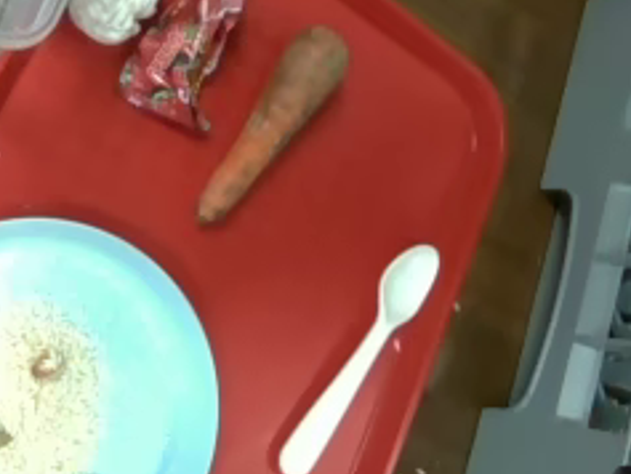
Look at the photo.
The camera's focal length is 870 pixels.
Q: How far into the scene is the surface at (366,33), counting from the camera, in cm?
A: 53.2 cm
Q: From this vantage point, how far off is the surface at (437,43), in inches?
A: 21.4 in
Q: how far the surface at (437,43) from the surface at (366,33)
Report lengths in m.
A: 0.046 m
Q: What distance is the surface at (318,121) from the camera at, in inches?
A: 20.0 in
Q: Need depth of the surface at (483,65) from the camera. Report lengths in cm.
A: 58.4 cm
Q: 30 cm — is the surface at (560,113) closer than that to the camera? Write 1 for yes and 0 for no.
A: 0
